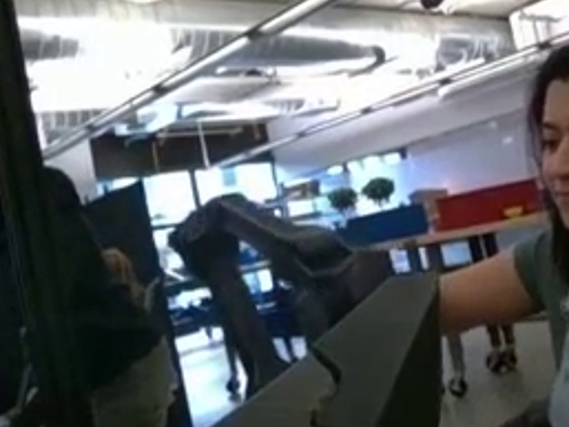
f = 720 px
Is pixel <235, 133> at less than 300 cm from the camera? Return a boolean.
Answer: false
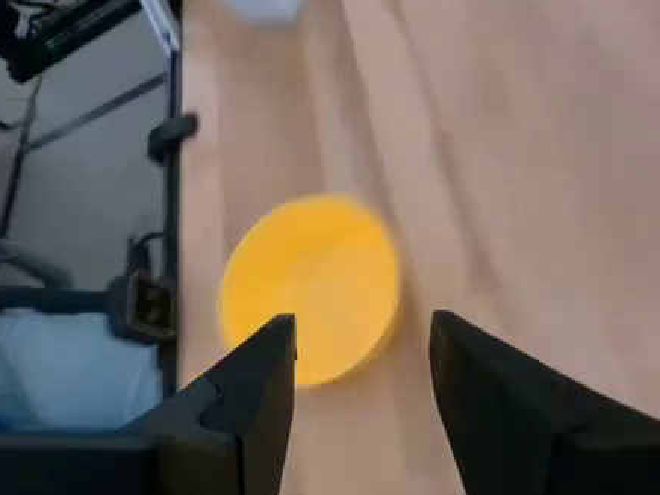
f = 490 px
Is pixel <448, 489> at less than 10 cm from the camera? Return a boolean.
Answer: false
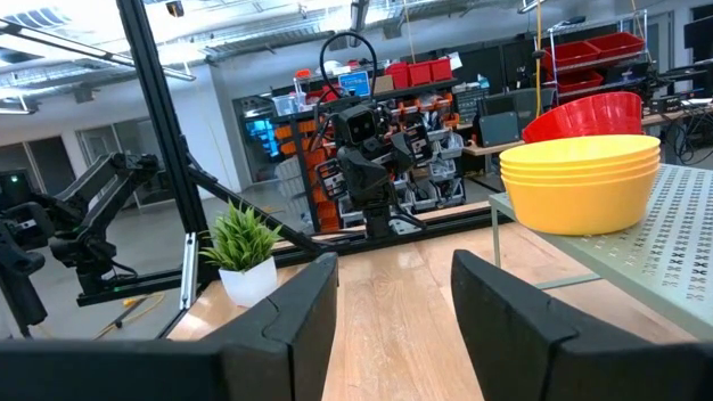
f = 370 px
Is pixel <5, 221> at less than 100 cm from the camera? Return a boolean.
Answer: true
